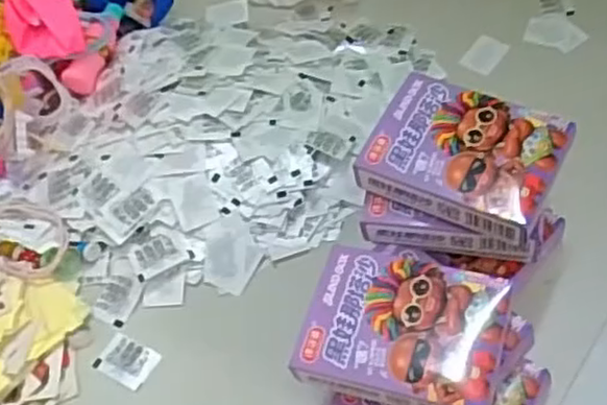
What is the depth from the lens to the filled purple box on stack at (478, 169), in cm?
36.3
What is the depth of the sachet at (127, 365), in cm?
40.8
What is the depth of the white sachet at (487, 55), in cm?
50.7
